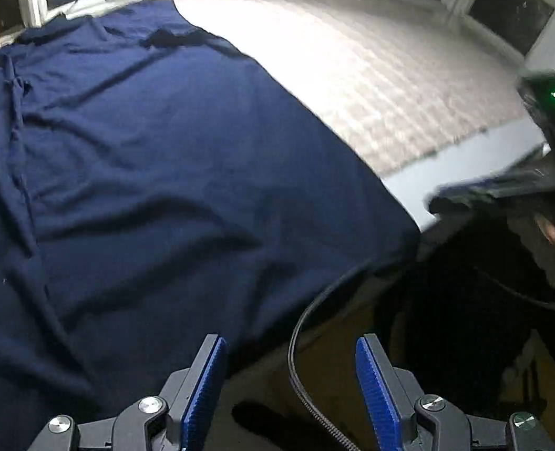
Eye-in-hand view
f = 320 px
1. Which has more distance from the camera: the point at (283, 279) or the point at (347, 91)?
the point at (347, 91)
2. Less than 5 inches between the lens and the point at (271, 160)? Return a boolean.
false
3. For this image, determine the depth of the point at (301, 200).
10.6 inches
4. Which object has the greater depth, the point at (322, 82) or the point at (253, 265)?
the point at (322, 82)
